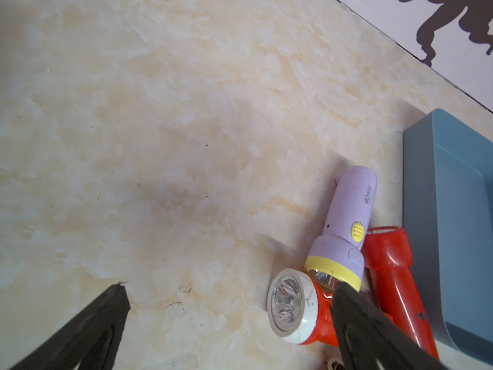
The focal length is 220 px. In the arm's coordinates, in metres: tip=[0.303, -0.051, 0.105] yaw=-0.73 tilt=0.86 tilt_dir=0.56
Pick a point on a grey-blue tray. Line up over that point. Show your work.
Grey-blue tray: at (468, 215)
Going straight down, the gripper lands at: (190, 280)
Gap right in the image: about 0.377 m
Gap up in the image: about 0.066 m
Image right, in the arm's axes = (cos(yaw), sin(yaw)) = (cos(-0.73), sin(-0.73)) = (0.745, -0.667)
Image up, in the arm's axes = (-sin(yaw), cos(yaw)) = (0.667, 0.745)
Move = gap right * image right + gap up * image up = 0.377 * (0.745, -0.667) + 0.066 * (0.667, 0.745) = (0.325, -0.202) m
Target = tip + move = (0.303, -0.051) + (0.325, -0.202) = (0.628, -0.253) m
Distance to move = sqrt(0.325^2 + (-0.202)^2) = 0.383 m
Lined up before the move (within 0.02 m)? 0.383 >= 0.02, so no
